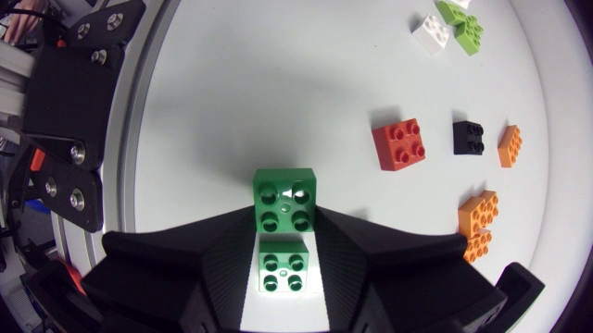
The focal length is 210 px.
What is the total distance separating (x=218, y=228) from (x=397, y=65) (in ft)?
0.585

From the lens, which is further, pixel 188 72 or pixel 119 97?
pixel 188 72

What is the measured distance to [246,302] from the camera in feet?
0.440

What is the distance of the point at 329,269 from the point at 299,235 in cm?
6.6

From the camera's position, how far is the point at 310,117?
142 millimetres

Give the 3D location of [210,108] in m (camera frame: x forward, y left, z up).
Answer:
(0.135, 0.053, 0.032)

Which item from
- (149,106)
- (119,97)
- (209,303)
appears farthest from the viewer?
(149,106)

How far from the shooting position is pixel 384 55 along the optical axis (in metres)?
0.151

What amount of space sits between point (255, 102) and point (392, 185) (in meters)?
0.119

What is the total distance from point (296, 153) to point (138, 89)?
0.123 meters

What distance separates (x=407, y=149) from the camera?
131mm

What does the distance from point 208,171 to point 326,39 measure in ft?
0.434

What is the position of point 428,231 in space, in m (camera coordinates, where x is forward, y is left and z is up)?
(0.154, -0.129, -0.070)

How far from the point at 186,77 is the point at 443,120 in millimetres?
222

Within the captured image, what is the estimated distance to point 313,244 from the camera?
0.461ft

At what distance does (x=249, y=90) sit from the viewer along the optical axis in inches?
5.43

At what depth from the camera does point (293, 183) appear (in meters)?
0.106

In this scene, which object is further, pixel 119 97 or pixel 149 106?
pixel 149 106

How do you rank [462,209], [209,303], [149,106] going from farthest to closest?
[462,209] > [149,106] > [209,303]

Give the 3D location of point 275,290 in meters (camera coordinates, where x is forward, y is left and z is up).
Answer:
(0.117, 0.008, -0.088)

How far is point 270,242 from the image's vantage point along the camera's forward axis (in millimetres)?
133

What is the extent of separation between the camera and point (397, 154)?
0.424 feet
